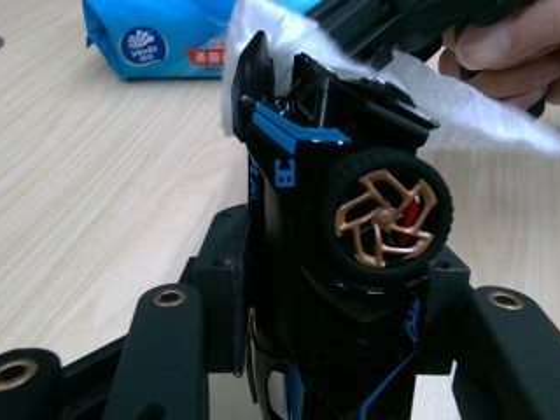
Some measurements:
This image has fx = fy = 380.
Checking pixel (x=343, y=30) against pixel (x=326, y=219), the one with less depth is pixel (x=326, y=219).
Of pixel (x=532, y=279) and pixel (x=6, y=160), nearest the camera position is pixel (x=532, y=279).
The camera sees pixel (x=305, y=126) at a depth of 7 cm.
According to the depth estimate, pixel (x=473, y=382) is 7 cm from the camera.
